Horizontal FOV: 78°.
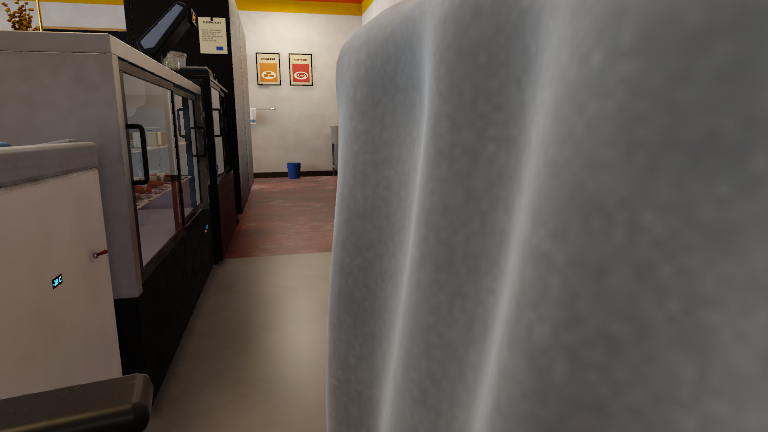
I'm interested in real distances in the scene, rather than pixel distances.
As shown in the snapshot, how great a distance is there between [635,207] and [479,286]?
0.060 meters

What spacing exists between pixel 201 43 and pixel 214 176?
1566mm

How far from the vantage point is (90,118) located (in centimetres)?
123.8

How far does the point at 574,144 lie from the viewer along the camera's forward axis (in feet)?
0.312

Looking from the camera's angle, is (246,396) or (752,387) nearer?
(752,387)

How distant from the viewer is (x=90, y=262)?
114.4 cm

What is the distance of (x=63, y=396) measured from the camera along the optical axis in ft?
1.085

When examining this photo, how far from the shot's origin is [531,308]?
10.3cm

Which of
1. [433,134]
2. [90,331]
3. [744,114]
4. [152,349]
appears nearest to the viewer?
[744,114]

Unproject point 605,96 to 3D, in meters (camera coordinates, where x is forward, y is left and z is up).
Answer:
(0.088, -0.042, 0.022)

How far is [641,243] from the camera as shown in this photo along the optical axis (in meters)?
0.088

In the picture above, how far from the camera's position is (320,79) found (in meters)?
8.346

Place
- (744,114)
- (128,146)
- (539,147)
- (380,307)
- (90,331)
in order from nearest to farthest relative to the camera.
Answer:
1. (744,114)
2. (539,147)
3. (380,307)
4. (90,331)
5. (128,146)

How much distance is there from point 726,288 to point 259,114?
8.624m

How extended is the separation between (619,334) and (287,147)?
860.8cm

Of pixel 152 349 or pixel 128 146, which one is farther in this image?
pixel 152 349

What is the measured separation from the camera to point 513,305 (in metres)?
0.109

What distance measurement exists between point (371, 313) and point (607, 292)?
5.51 inches

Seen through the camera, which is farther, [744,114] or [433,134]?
[433,134]

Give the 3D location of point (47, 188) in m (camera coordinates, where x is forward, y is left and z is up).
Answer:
(0.948, 0.677, 0.055)

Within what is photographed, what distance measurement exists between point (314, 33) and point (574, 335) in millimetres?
8788

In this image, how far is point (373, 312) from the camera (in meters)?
0.219

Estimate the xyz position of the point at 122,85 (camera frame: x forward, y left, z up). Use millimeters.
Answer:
(1312, 728, 363)
